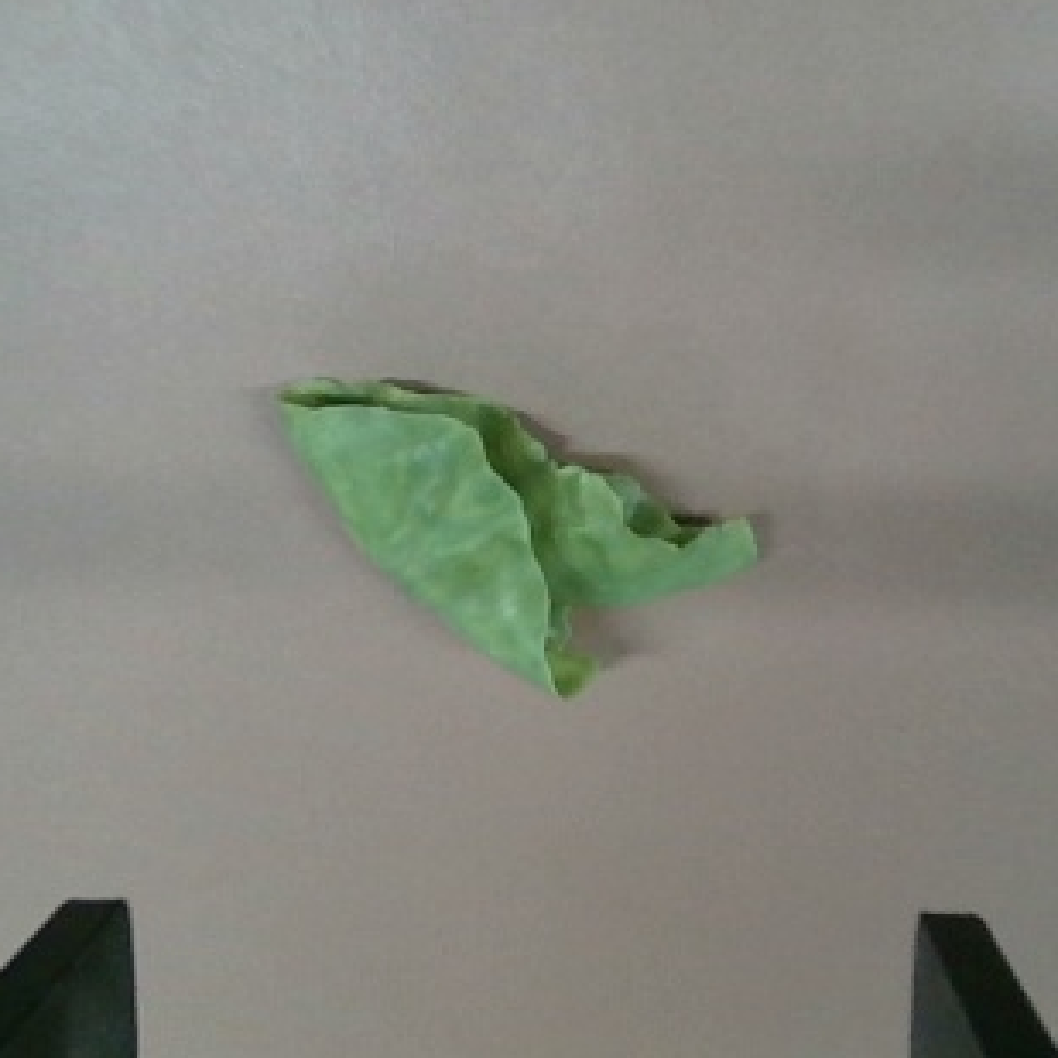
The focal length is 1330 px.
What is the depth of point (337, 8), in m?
0.33
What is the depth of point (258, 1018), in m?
0.41
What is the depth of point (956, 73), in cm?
32.9
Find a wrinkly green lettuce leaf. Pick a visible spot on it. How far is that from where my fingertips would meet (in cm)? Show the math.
Where the fingertips would meet: at (526, 978), depth ≈ 16.4 cm
Wrinkly green lettuce leaf: at (498, 532), depth ≈ 35.9 cm
Ahead = object depth - fingertip depth = 35.9 - 16.4 = 19.5 cm
Right of the fingertips ≈ -2.0 cm
Down from the fingertips ≈ -4.7 cm
Distance = √(ahead² + right² + down²) = √(19.5² + (-2.0)² + (-4.7)²) = 20.2 cm
